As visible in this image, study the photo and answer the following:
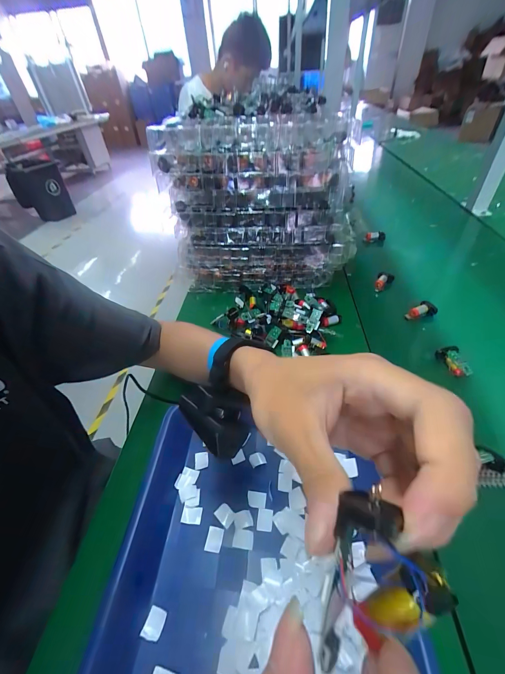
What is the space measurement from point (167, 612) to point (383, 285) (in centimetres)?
59.7

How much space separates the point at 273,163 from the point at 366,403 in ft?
1.404

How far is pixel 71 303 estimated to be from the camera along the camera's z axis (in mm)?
254

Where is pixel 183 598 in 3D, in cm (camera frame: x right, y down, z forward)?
(-6.1, 23.0, 24.7)

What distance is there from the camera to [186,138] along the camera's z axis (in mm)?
450

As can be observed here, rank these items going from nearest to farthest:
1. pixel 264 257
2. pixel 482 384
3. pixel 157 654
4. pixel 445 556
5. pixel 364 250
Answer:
1. pixel 157 654
2. pixel 445 556
3. pixel 264 257
4. pixel 482 384
5. pixel 364 250

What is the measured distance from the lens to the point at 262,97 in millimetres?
539

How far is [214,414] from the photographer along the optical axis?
0.718 ft

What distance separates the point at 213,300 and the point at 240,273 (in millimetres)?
82

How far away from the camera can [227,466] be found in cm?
32.9

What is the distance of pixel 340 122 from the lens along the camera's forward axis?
1.333 ft

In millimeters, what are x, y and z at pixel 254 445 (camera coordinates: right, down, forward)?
(2, 134, 348)

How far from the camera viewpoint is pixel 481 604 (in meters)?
0.313

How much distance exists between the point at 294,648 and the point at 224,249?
0.500 m

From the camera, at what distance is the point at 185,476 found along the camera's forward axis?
0.317 meters

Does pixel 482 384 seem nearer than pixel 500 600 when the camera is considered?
No

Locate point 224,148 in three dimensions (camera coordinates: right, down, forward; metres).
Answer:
(-0.044, -0.289, 0.430)

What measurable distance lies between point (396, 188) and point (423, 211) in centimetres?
16.2

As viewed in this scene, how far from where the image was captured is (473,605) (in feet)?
1.033

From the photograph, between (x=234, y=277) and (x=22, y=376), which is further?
(x=234, y=277)

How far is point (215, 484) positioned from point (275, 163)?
0.455 metres

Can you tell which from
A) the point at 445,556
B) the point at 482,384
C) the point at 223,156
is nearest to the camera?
the point at 445,556
